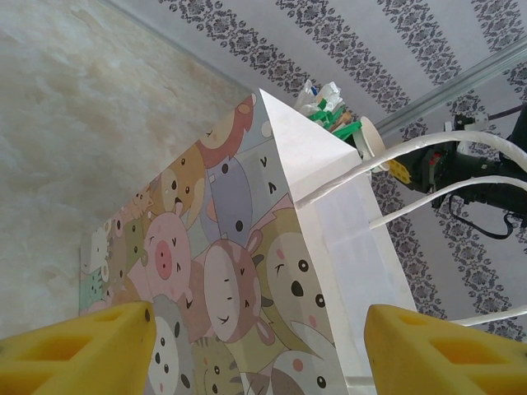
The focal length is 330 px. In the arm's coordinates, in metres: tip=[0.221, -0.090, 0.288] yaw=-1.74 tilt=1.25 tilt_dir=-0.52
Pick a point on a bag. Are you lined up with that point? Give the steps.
Bag: at (260, 285)
Spot straight below the gripper: (2, 393)
Offset right in the image ≈ 0.042 m
Offset up in the image ≈ 0.034 m
Image right, in the arm's axes = (cos(yaw), sin(yaw)) = (cos(-1.74), sin(-1.74)) = (-0.168, -0.986)
Image up, in the arm's axes = (-sin(yaw), cos(yaw)) = (0.986, -0.168)
Move = offset right × image right + offset up × image up = 0.042 × (-0.168, -0.986) + 0.034 × (0.986, -0.168) = (0.026, -0.047) m
Goal = tip + move = (0.221, -0.090) + (0.026, -0.047) = (0.247, -0.137) m
Length of the move = √(0.026² + (-0.047)²) = 0.054 m
Lined up (within 0.02 m)? 0.054 ≥ 0.02, so no
